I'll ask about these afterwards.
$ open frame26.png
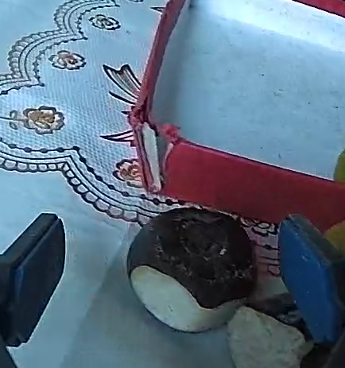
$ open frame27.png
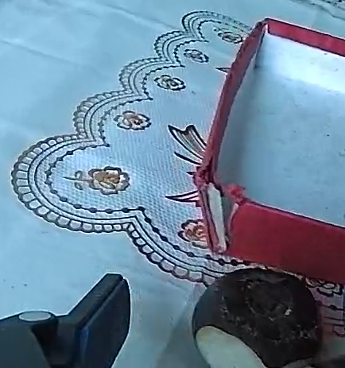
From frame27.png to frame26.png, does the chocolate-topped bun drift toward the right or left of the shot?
left
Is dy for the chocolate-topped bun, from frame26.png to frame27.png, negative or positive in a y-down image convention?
positive
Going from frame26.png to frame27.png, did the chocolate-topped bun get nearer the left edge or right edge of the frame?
right edge
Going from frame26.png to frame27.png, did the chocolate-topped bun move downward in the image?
yes
